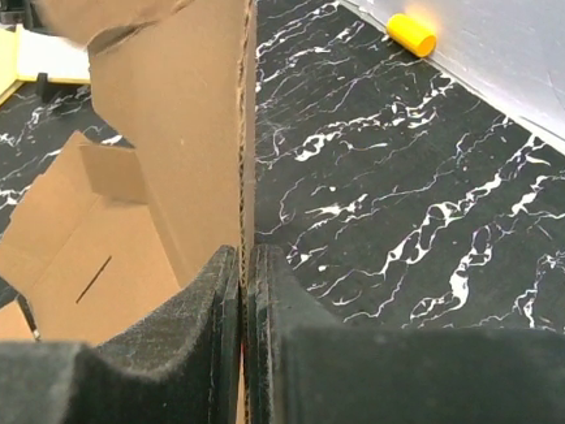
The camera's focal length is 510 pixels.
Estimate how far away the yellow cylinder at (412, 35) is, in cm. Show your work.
True size ≈ 6.5 cm
Edges: (389, 19), (432, 48)
Apparent size = √((432 - 389)² + (48 - 19)²) = 52 px
Distance from the camera = focal length × true size / apparent size = 510 × 6.5 / 52 = 63.8 cm
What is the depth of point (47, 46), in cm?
69.3
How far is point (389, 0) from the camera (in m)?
0.645
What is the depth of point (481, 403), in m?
0.033
